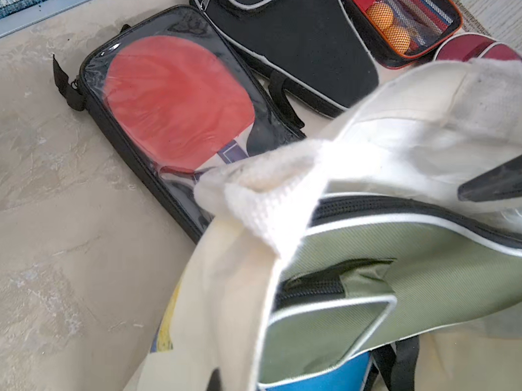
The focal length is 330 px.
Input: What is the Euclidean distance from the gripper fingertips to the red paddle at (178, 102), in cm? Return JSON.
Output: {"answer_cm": 30.8}
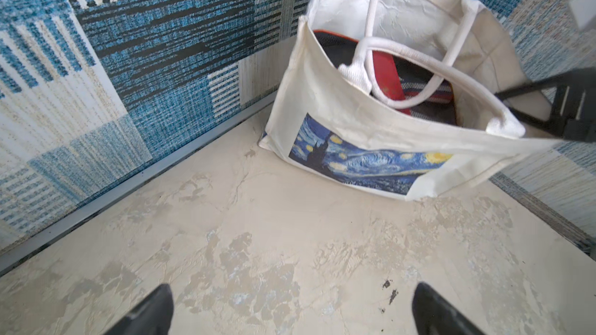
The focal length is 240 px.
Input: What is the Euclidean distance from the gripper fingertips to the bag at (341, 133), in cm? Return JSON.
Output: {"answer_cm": 25.7}
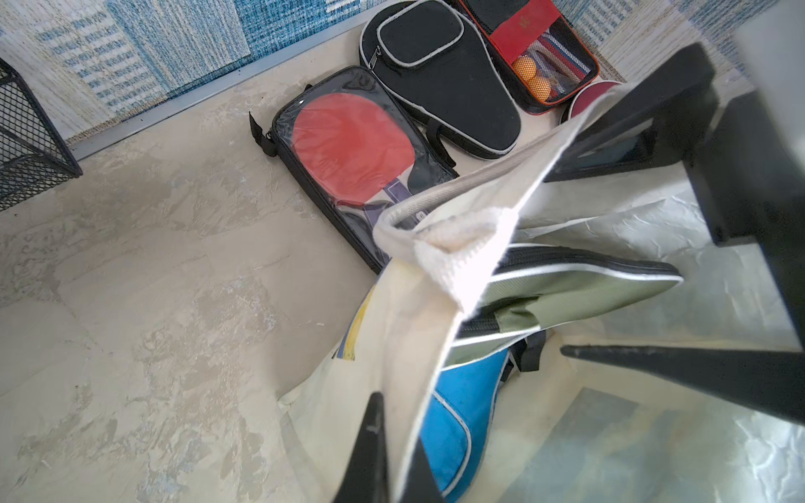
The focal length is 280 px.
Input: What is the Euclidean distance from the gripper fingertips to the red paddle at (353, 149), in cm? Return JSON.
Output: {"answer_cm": 32.9}
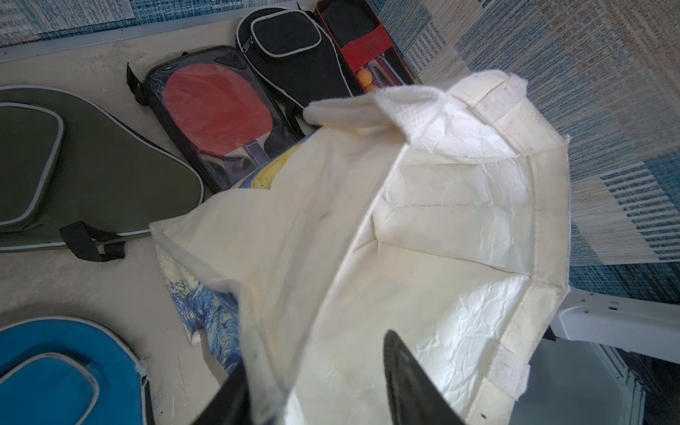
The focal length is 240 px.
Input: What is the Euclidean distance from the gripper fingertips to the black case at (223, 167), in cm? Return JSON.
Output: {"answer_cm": 32.9}
